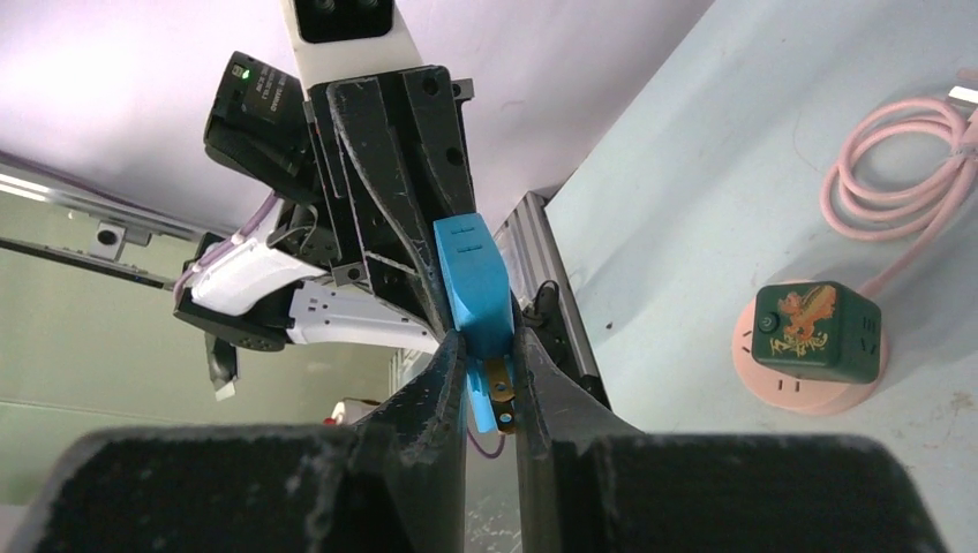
One statement says the dark green box-shaped adapter is right of the image centre; another says it is left. Which should be rejected, the second or the first?
the second

Left or right: which direction should I push the dark green box-shaped adapter to close its gap with the photo's centre line?
left

